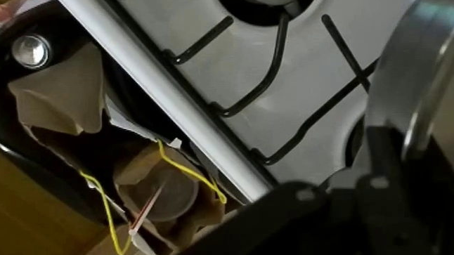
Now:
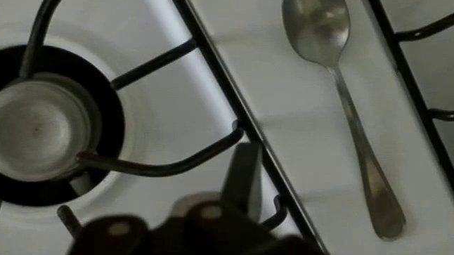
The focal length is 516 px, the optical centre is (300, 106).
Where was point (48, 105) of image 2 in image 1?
out of view
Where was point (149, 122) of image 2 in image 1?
out of view
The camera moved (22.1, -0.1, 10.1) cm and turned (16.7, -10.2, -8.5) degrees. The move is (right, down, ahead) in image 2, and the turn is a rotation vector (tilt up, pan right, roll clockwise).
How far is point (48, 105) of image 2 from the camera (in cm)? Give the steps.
Same point in image 1: out of view, so can't triangulate
Depth by eye ≈ 30.5 cm
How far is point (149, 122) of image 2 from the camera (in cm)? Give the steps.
Same point in image 1: out of view, so can't triangulate
Depth by eye ≈ 33.3 cm
